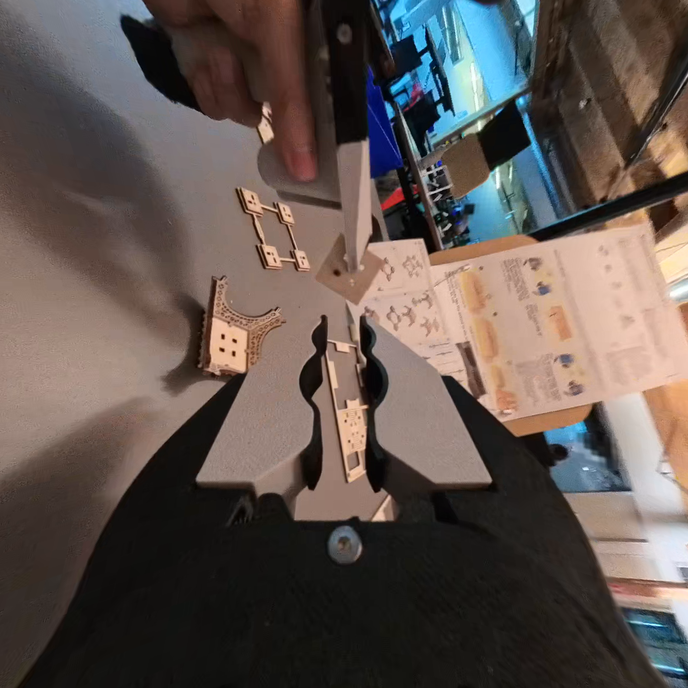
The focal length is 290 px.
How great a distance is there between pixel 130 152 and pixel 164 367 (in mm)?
156

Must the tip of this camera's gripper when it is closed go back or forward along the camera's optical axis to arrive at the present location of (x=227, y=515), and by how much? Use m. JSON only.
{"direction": "back", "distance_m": 0.095}

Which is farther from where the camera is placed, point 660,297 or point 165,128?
point 660,297

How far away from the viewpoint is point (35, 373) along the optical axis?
5.19 inches

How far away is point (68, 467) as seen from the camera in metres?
0.132

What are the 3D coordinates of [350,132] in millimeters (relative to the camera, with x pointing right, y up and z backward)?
(3, 99, -135)

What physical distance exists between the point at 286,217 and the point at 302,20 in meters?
0.226

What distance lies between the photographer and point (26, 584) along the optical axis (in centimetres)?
11.3

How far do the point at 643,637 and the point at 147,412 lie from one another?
8373 mm

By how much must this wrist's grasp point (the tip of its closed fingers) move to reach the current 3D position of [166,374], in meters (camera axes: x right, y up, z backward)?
(-0.112, -0.034, -0.029)

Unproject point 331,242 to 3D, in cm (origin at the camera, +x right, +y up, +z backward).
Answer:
(-1.9, 16.2, -45.9)

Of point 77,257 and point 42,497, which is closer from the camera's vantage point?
point 42,497

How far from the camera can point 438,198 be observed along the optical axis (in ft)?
6.944

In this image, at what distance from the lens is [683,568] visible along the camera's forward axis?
16.290ft

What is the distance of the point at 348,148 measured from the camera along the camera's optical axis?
0.455 ft

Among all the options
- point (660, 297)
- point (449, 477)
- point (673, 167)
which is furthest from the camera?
point (673, 167)

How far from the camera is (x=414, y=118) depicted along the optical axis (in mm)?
3980

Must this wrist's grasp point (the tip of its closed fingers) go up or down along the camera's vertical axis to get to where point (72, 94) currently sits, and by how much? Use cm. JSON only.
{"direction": "up", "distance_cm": 14.1}

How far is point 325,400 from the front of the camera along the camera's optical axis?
1.067ft

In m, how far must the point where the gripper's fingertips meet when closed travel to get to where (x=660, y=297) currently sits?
0.696

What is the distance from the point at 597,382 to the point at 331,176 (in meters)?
0.568

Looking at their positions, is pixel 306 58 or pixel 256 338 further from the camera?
pixel 256 338

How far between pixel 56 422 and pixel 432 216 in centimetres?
202.4

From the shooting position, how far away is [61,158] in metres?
0.164

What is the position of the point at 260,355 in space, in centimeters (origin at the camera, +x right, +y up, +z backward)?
(-7.0, -1.0, -24.1)

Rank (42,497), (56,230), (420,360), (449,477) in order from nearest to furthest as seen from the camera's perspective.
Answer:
(449,477) < (420,360) < (42,497) < (56,230)

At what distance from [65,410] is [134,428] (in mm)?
31
